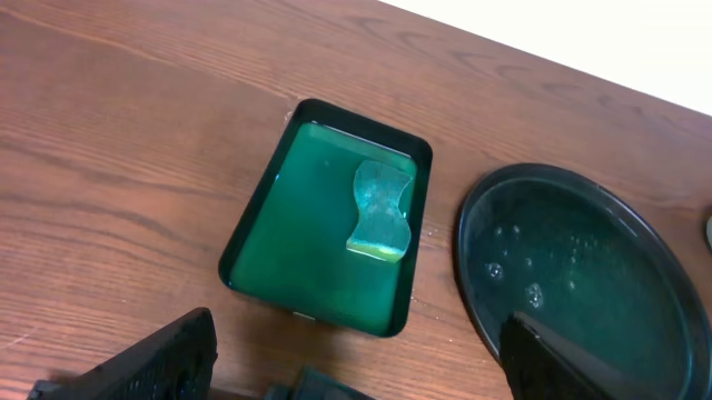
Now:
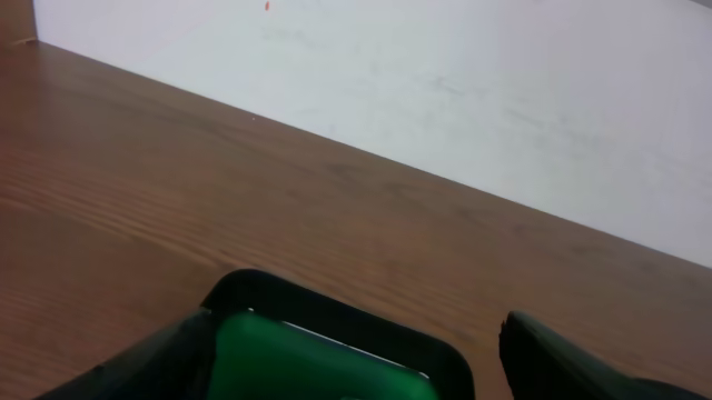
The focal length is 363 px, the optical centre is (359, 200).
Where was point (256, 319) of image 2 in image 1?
[316, 127]
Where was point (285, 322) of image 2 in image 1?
[333, 128]
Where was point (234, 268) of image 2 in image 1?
[300, 98]
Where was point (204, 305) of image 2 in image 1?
[292, 117]
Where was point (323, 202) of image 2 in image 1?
[349, 52]
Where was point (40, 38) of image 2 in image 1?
out of view
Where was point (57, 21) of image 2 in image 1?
out of view
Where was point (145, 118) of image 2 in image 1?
out of view
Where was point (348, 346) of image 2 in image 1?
[368, 141]
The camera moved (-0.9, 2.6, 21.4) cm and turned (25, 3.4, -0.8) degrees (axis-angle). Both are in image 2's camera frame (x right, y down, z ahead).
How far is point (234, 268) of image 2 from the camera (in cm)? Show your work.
Same point in image 1: (300, 98)
Lens distortion: small
Without the rotation = (300, 98) rotated by (-25, -3.4, 0.8) degrees = (279, 258)
Parallax in x = 279 - 234 = 45 px
Pixels from centre = 279 - 359 = -80 px
Depth = (focal length * move right - pixels from centre * move ahead) / parallax = (363 * (-0.9) - (-80) * 21.4) / 45 = (-326.7 - (-1712)) / 45 = 1385.3 / 45 = 30.8 cm
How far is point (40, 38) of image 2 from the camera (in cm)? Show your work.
Same point in image 1: out of view, so can't triangulate
Depth ~ 54.3 cm
